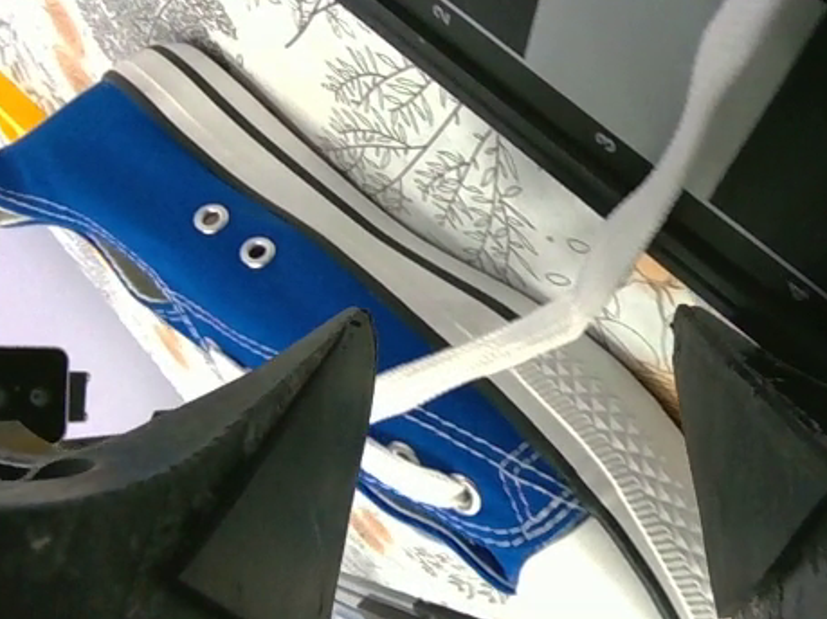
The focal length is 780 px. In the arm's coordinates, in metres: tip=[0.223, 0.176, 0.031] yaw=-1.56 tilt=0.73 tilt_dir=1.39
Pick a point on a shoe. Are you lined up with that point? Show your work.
Shoe: at (172, 222)
Spot straight below the gripper: (545, 306)
Offset right in the image ≈ -0.109 m
Offset up in the image ≈ -0.024 m (as if seen from straight overhead; perspective puts the point's pixel above the landing spot)
Image right, in the arm's axes = (cos(yaw), sin(yaw)) = (cos(-1.56), sin(-1.56)) = (0.011, -1.000)
Image up, in the arm's axes = (-sin(yaw), cos(yaw)) = (1.000, 0.011)
Move = offset right × image right + offset up × image up = -0.109 × (0.011, -1.000) + (-0.024) × (1.000, 0.011) = (-0.025, 0.109) m
Goal = tip + move = (0.223, 0.176) + (-0.025, 0.109) = (0.198, 0.285) m
Length of the move = √((-0.025)² + 0.109²) = 0.112 m
Lined up (within 0.02 m)? 0.112 ≥ 0.02, so no
